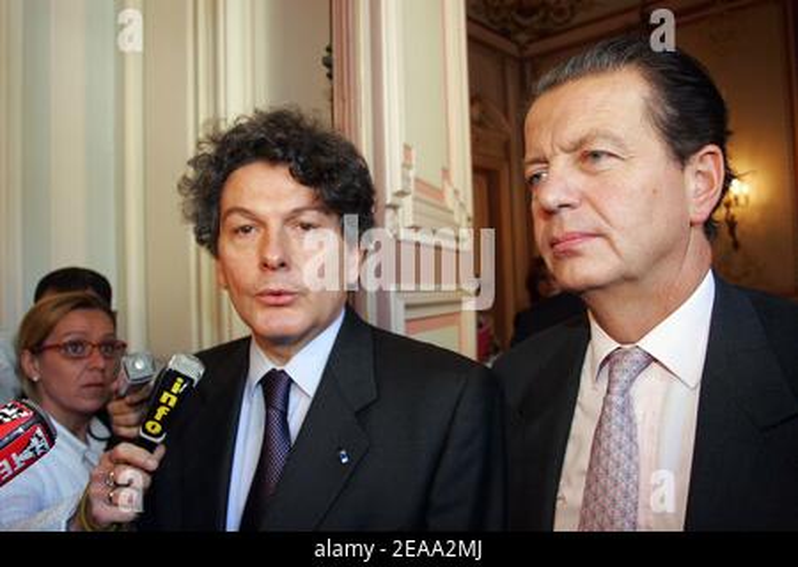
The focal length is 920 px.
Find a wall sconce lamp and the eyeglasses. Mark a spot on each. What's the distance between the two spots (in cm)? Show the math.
Wall sconce lamp: at (735, 208), depth: about 409.7 cm
Eyeglasses: at (87, 348), depth: about 154.9 cm
Offset across the image: about 206.8 cm
Depth offset = 409.7 - 154.9 = 254.8 cm
Straight-line distance = sqrt(offset across the image^2 + depth offset^2) = sqrt(206.8^2 + 254.8^2) = 328.2 cm
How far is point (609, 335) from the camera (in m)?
1.123
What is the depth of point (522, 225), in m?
4.941
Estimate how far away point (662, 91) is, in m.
1.073
